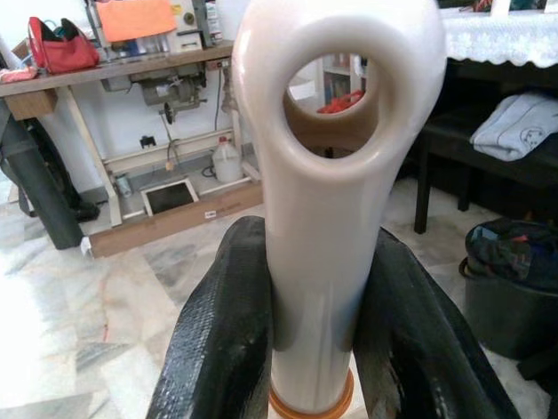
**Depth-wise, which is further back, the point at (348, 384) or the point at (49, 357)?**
point at (49, 357)

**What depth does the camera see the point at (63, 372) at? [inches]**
41.9

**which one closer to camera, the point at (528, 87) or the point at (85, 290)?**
point at (528, 87)

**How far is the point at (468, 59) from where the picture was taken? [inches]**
41.7

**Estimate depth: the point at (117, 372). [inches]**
41.0

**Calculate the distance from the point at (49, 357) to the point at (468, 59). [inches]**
61.2

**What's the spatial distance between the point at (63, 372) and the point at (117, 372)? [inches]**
6.7

